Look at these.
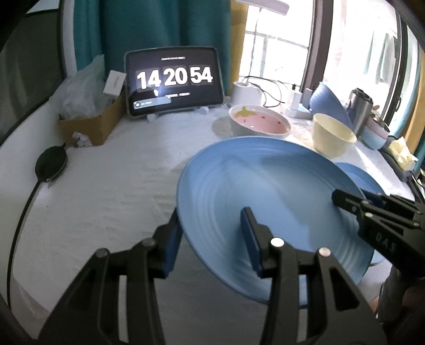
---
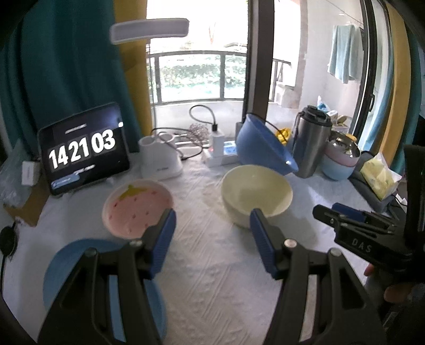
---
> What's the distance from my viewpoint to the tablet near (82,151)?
0.297 m
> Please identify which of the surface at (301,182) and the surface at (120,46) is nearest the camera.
The surface at (120,46)
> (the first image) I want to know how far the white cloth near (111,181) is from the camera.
0.217 m
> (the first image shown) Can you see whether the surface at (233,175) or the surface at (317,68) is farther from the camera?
The surface at (317,68)
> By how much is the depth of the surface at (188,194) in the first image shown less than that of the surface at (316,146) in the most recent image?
0.192 m
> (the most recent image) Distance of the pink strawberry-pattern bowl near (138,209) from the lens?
0.274 m
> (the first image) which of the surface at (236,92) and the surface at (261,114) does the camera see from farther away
The surface at (236,92)
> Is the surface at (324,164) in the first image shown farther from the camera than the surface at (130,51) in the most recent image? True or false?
False
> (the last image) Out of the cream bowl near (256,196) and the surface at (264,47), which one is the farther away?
The surface at (264,47)
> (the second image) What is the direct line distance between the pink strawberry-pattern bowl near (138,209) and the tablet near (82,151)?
0.211 m
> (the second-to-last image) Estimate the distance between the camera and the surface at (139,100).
0.329 m
